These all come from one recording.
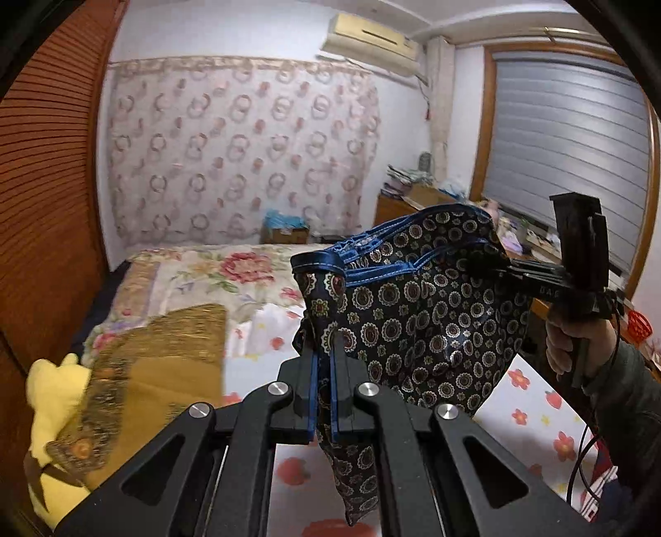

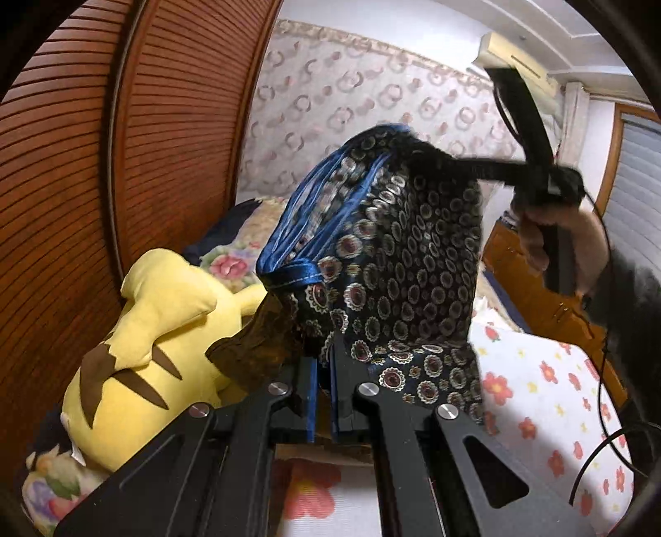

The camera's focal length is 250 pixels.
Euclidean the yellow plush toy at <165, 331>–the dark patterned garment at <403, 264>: 0.28m
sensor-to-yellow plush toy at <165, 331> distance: 0.26m
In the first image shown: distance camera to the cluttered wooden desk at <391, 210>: 2.06m
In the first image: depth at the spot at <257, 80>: 1.38m
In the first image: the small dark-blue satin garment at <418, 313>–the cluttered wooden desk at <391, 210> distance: 2.06m
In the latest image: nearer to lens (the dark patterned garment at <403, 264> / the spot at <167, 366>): The dark patterned garment at <403, 264>
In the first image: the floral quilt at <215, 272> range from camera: 1.05m
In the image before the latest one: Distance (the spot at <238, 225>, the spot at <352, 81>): 1.49m
